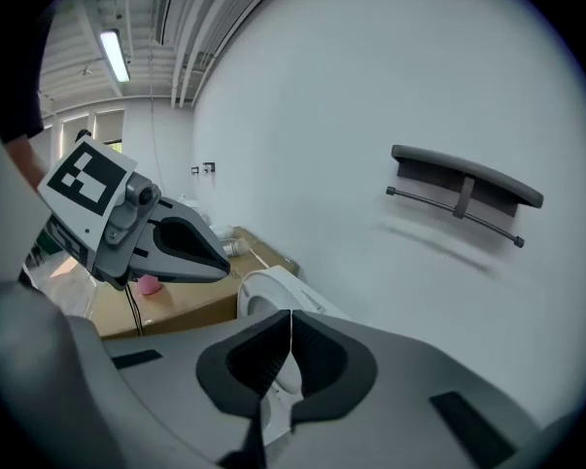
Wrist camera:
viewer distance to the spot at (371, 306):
39.2cm
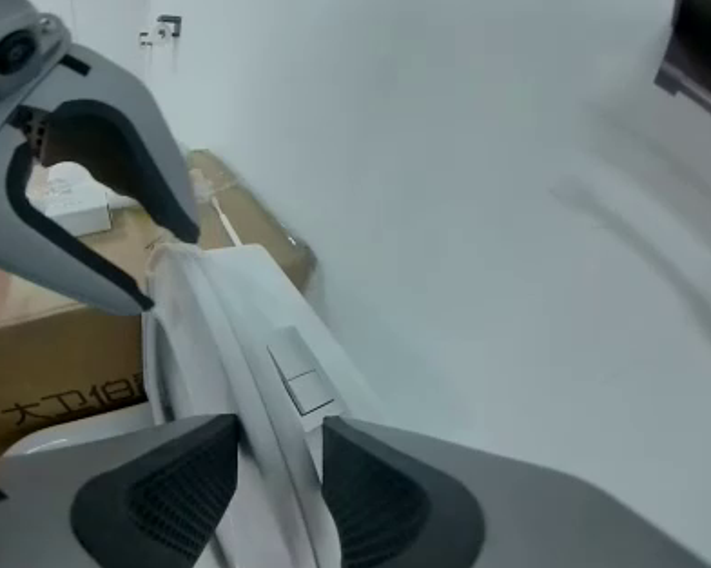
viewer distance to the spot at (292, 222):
49.5cm
